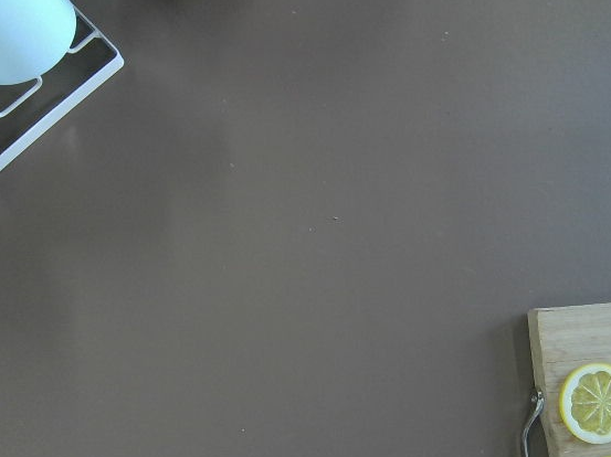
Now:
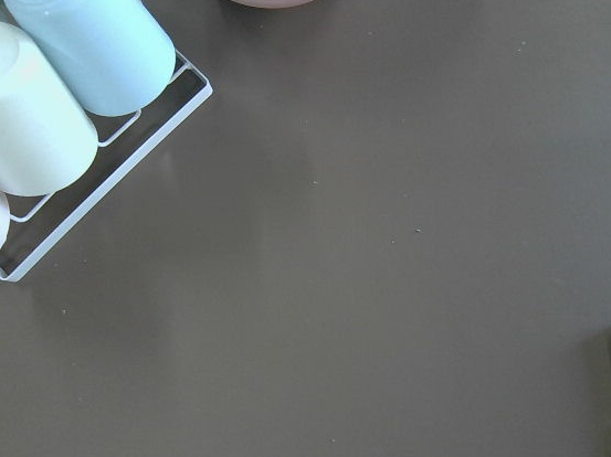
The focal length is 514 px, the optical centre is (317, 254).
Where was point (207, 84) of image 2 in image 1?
[117, 55]
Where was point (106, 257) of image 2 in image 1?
[1, 238]
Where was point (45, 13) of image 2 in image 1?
out of view
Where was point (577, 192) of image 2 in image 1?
[490, 185]
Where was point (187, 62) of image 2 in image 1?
[95, 30]
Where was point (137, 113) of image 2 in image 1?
[37, 82]
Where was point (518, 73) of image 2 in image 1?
[439, 64]
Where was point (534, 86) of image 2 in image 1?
[453, 78]
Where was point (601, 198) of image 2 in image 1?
[512, 191]
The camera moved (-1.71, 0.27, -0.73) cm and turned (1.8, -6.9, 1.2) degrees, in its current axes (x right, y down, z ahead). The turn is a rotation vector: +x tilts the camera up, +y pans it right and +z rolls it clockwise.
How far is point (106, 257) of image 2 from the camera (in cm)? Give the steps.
Match in image 1: (1, 238)
Lens distortion: small
Corrected for the turn = (1, 238) rotated by (-1.8, 6.9, -1.2) degrees = (81, 260)
Disparity in x = 81 - 106 = -25 px
Pixels from centre = 81 - 317 = -236 px
Depth = (focal length * move right - pixels from centre * move ahead) / disparity = (514 * (-1.71) - (-236) * (-0.73)) / (-25) = (-878.94 - 172.28) / (-25) = -1051.22 / (-25) = 42.0 cm
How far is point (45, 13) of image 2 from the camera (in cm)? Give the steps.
Match in image 1: out of view, so can't triangulate
Depth by eye: about 27.1 cm
